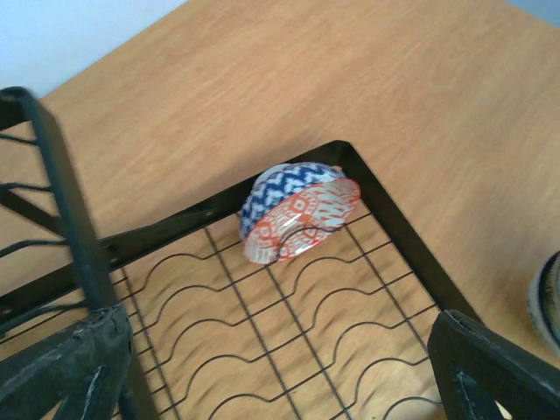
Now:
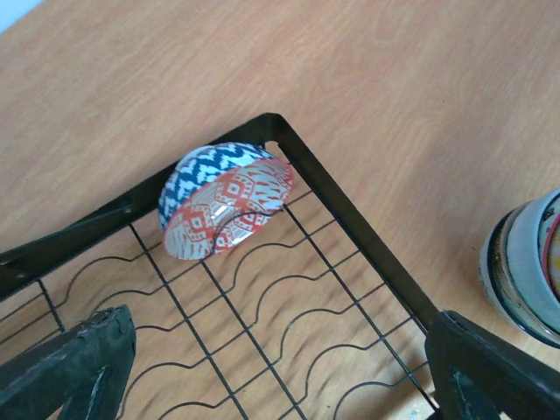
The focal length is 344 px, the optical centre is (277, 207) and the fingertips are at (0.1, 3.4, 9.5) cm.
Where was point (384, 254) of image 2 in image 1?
[436, 275]
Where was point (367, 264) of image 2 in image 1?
[418, 286]
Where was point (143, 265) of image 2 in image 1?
[212, 265]
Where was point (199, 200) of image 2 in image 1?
[274, 211]
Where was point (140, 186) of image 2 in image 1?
[223, 193]
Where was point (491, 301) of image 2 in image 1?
[539, 333]
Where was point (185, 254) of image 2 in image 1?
[255, 257]
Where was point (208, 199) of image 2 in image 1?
[277, 212]
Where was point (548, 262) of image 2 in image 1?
out of view
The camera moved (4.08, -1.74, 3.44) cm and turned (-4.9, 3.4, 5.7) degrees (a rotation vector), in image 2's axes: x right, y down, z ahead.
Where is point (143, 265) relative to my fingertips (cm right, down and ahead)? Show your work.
Match in image 1: (212, 265)
Lens distortion: small
With the camera's turn undone = (212, 265) rotated by (4.9, -3.4, -5.7) degrees = (196, 243)
Shift in x = 196 - 143 = 53 px
Pixels from centre = 196 - 277 = -81 px
Depth = (focal length * move right - pixels from centre * move ahead) / shift = (344 * 4.08 - (-81) * 3.44) / 53 = (1403.52 - (-278.64)) / 53 = 1682.16 / 53 = 31.7 cm
Right of the camera = (x - centre x) * depth / focal length = (143 - 277) * 31.7 / 344 = -12.3 cm
Down from the camera = (y - centre y) * depth / focal length = (265 - 207) * 31.7 / 344 = 5.3 cm
From the fingertips = (right, down, depth) - fingertips = (-12.3, 5.3, 31.7) - (0.1, 3.4, 9.5) = (-12.4, 1.9, 22.2) cm
Is that point where the fingertips would close? no
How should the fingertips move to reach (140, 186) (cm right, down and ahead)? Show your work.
Match in image 1: (223, 193)
Lens distortion: small
With the camera's turn undone = (223, 193) rotated by (4.9, -3.4, -5.7) degrees = (199, 170)
Shift in x = 199 - 140 = 59 px
Pixels from centre = 199 - 277 = -78 px
Depth = (focal length * move right - pixels from centre * move ahead) / shift = (344 * 4.08 - (-78) * 3.44) / 59 = (1403.52 - (-268.32)) / 59 = 1671.84 / 59 = 28.3 cm
Right of the camera = (x - centre x) * depth / focal length = (140 - 277) * 28.3 / 344 = -11.3 cm
Down from the camera = (y - centre y) * depth / focal length = (186 - 207) * 28.3 / 344 = -1.7 cm
From the fingertips = (right, down, depth) - fingertips = (-11.3, -1.7, 28.3) - (0.1, 3.4, 9.5) = (-11.4, -5.1, 18.8) cm
Is that point where the fingertips would close? no
